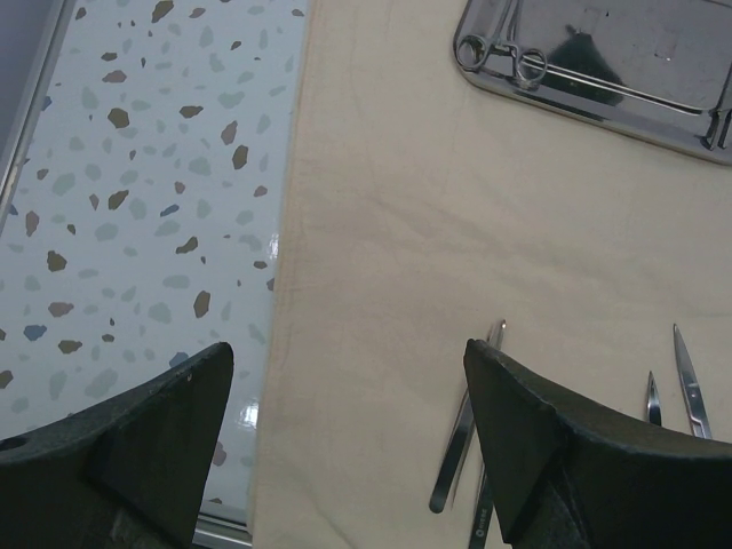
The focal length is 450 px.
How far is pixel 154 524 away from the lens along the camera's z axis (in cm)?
9.2

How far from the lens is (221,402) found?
0.136 meters

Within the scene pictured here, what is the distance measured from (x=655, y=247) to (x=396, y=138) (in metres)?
0.203

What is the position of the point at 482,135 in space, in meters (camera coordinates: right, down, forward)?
(0.082, -0.107, 0.335)

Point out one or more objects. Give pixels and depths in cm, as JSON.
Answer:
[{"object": "tweezers", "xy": [461, 435], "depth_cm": 30.2}, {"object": "cloth", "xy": [389, 229], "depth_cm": 32.9}]

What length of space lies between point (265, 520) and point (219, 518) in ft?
0.113

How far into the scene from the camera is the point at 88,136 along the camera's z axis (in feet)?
1.200

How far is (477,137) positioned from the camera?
1.098 feet

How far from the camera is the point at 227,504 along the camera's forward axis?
12.16 inches

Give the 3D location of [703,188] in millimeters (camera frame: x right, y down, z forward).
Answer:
(237, -65, 317)

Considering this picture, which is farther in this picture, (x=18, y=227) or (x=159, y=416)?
(x=18, y=227)

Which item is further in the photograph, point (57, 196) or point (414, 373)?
point (57, 196)

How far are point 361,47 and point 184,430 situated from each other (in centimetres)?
33.4

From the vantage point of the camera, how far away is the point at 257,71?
362 mm

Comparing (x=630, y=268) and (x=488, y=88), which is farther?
(x=488, y=88)

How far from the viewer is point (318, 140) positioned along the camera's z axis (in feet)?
1.134

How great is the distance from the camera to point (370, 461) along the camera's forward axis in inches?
11.98

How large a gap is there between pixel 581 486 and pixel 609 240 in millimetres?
287
